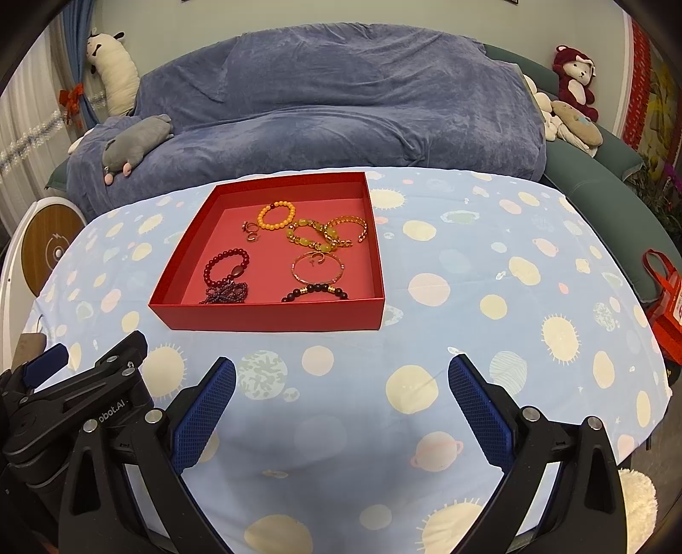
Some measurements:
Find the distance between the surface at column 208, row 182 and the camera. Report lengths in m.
0.837
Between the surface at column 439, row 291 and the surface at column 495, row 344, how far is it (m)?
0.087
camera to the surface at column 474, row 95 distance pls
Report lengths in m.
0.875
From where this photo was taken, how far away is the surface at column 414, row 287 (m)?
0.289
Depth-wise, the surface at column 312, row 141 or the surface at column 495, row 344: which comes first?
surface at column 495, row 344
